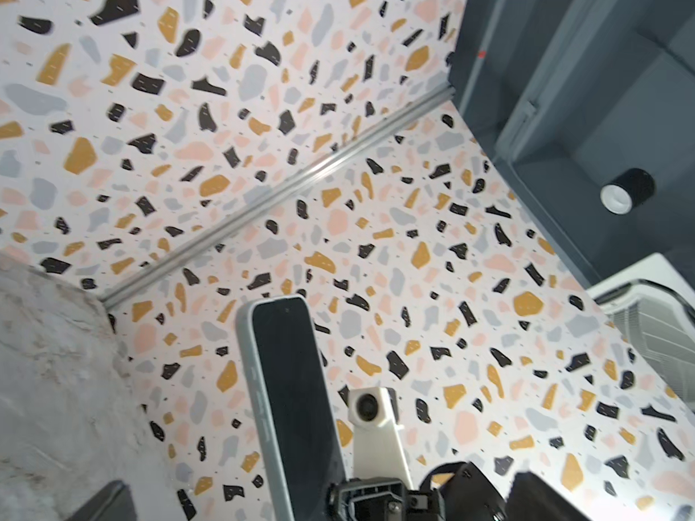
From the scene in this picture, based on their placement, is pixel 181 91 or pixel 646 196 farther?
pixel 646 196

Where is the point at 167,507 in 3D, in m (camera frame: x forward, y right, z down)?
(0.603, -0.303, 0.389)

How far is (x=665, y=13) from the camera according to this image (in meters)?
2.35

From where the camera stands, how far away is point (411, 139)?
0.98m

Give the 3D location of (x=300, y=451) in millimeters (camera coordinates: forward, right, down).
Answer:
(213, -27, 103)

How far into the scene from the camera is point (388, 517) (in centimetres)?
26.7

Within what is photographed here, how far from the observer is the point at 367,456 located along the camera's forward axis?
1.045ft

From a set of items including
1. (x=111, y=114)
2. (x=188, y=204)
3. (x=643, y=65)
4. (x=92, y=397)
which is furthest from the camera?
(x=643, y=65)

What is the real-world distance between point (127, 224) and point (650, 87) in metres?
3.07

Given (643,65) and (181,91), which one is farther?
(643,65)

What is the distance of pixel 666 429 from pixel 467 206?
1.886 ft

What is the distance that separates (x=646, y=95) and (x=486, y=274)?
2491 millimetres

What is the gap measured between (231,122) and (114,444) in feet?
1.75

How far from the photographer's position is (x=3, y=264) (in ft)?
1.78

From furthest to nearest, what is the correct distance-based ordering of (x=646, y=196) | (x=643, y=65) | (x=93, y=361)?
(x=643, y=65) → (x=646, y=196) → (x=93, y=361)

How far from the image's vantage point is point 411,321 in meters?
0.86

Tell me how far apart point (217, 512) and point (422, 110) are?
95.5 cm

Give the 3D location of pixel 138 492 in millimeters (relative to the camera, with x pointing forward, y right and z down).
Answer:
(553, -325, 337)

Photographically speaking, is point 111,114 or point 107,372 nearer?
point 111,114

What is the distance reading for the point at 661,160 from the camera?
8.762 feet

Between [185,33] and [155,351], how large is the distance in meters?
0.59

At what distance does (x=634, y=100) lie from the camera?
267.9 cm

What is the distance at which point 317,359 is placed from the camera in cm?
24.7
